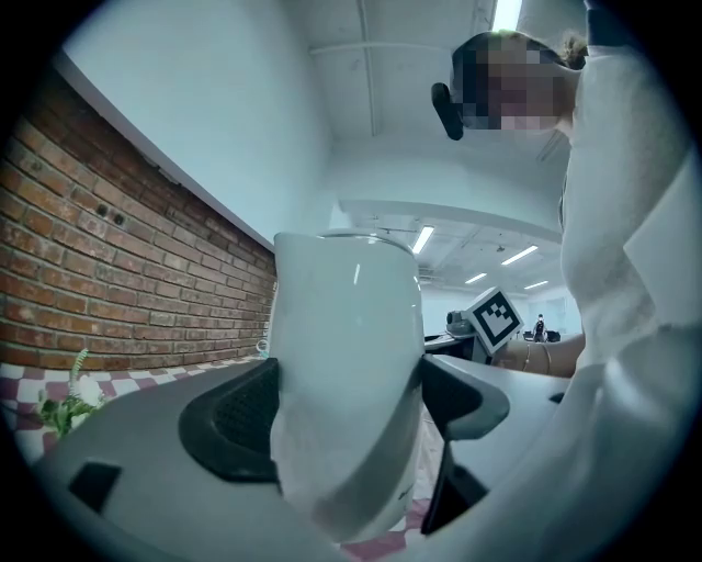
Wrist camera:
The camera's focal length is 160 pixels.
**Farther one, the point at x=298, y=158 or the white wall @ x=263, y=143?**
point at x=298, y=158

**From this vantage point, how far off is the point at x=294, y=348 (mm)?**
71

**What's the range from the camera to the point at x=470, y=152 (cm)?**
142.6

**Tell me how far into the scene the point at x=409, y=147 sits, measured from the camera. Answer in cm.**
153.2

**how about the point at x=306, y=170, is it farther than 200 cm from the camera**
No.

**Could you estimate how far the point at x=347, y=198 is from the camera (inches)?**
58.8

